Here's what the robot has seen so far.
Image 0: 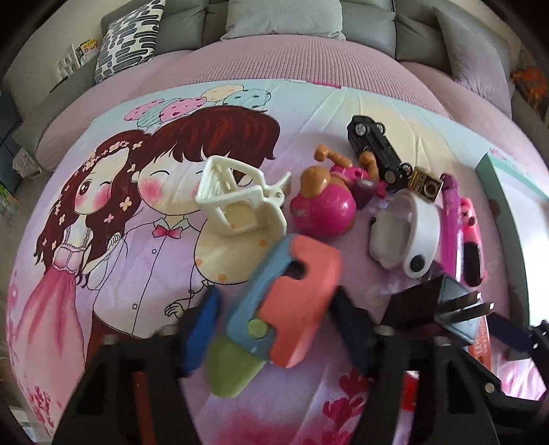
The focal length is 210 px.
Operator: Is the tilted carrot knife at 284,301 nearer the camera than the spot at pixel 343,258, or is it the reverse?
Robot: the tilted carrot knife at 284,301
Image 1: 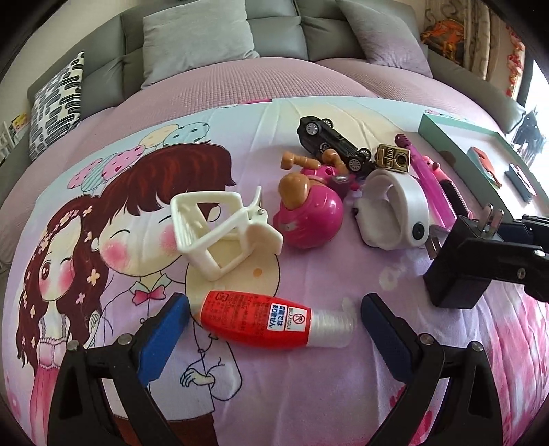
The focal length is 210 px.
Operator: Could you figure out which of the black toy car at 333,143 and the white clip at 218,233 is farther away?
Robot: the black toy car
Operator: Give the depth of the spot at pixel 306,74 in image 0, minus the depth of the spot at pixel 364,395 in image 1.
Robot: 0.199 m
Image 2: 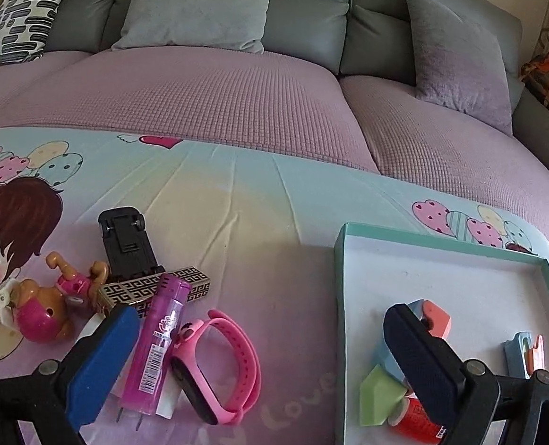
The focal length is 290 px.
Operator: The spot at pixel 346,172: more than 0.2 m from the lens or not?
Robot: yes
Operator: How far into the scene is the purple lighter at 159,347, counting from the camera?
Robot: 0.132 m
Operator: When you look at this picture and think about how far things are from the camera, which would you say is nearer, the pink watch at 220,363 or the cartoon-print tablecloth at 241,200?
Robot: the pink watch
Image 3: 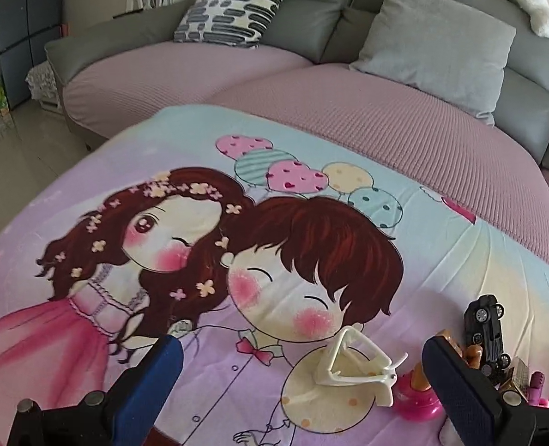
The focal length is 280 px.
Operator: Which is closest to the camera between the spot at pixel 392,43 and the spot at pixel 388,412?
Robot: the spot at pixel 388,412
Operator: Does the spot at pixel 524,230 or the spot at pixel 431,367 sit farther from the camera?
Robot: the spot at pixel 524,230
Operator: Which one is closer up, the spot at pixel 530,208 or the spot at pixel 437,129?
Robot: the spot at pixel 530,208
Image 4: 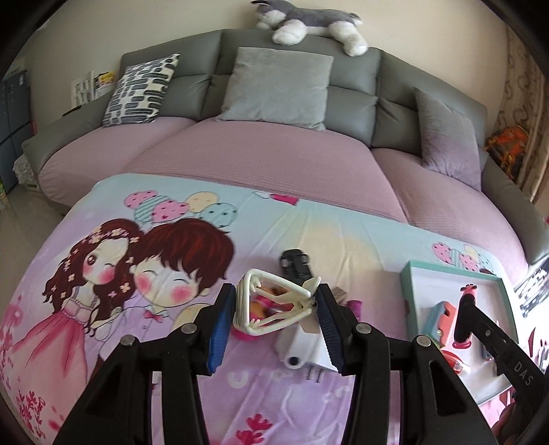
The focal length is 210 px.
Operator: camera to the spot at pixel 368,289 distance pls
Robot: 0.257 m
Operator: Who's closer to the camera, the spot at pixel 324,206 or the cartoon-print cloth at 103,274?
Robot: the cartoon-print cloth at 103,274
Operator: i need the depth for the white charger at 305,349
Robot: 0.167 m
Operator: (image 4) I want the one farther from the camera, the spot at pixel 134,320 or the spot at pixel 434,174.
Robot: the spot at pixel 434,174
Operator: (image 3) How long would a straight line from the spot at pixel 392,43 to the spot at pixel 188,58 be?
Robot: 0.557 m
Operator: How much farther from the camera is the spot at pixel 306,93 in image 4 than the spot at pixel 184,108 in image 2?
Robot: 0.246 m
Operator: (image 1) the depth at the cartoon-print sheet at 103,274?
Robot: 0.119 m
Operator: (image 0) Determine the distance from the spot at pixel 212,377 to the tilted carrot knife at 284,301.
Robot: 0.062 m
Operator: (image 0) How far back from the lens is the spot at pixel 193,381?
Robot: 0.096 m
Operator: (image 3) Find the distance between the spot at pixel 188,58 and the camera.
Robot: 0.702 m
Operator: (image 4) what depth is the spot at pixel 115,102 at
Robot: 0.656 m
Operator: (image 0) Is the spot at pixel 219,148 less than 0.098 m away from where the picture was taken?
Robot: no
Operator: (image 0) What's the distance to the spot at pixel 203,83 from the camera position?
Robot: 0.268 m
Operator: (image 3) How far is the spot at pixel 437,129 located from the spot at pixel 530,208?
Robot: 0.226 m
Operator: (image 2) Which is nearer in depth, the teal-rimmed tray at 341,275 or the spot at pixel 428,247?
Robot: the teal-rimmed tray at 341,275
